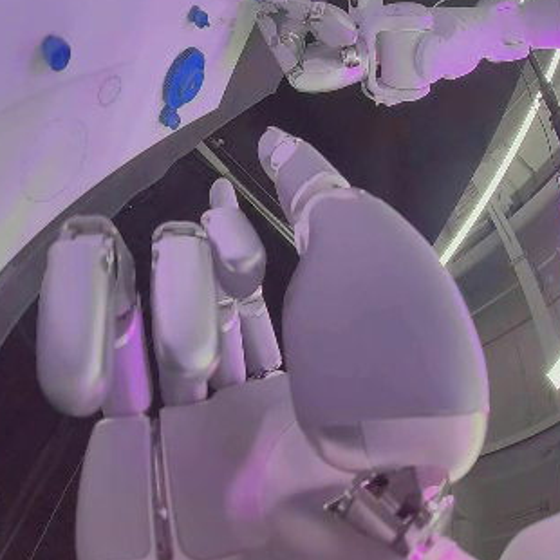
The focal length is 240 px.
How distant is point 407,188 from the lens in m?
1.101

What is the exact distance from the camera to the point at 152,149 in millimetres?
276

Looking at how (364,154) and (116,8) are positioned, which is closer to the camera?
(116,8)

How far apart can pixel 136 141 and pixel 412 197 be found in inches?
49.10

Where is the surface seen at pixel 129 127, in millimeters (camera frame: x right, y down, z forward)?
(-155, -118, 199)

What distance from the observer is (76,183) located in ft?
0.558

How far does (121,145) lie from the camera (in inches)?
8.12

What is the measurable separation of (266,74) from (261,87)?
0.040 m

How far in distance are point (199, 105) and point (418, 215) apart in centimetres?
119.5

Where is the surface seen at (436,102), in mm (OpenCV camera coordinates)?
(779, -677, 913)

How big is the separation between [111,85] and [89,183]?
8.6cm

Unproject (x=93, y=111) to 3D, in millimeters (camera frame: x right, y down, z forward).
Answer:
(-151, -101, 140)

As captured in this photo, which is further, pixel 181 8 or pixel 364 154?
pixel 364 154

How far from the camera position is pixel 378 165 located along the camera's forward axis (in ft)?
3.520

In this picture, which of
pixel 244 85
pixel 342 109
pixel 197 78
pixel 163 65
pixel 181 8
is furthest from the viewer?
pixel 342 109

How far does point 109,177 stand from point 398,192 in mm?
1221

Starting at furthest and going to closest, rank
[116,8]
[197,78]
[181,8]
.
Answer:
1. [197,78]
2. [181,8]
3. [116,8]

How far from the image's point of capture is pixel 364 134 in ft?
3.352

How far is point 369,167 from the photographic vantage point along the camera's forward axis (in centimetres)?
108.2

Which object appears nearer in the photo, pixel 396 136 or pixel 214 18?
pixel 214 18

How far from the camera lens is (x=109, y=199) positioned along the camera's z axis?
246 mm

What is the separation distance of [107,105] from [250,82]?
388mm

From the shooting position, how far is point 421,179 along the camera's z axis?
42.30 inches
